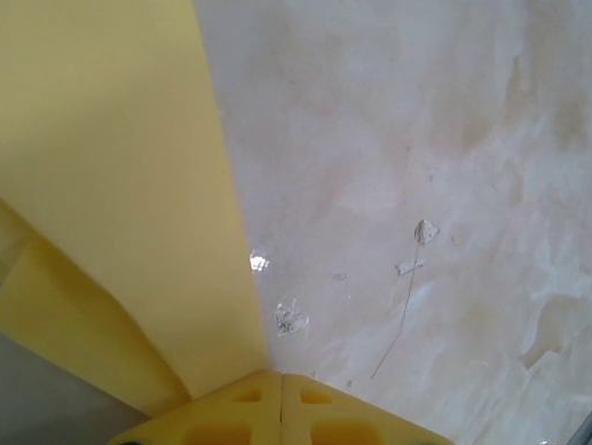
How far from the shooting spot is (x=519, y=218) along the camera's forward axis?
151 millimetres

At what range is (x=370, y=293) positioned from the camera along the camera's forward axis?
0.362ft

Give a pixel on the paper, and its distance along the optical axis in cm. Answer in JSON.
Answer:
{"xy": [80, 137], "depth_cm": 6.2}

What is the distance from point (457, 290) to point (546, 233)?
56 millimetres

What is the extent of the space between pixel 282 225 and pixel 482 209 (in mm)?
74

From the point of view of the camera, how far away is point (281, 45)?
84mm

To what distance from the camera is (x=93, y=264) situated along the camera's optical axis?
6.6cm

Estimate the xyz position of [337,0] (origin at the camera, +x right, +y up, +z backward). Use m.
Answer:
(0.008, 0.044, -0.091)

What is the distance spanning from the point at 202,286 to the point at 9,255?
3.0 cm

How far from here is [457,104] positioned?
120 mm

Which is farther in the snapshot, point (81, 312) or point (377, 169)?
point (377, 169)

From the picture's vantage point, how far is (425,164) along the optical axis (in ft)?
0.38

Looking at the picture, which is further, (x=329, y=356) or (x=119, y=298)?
(x=329, y=356)

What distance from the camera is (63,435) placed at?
70 mm

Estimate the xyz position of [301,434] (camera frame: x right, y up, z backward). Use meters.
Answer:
(0.001, -0.031, -0.066)

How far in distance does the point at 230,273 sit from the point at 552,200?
0.13m

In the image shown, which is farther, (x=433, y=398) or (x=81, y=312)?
(x=433, y=398)

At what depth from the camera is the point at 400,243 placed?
11.4cm
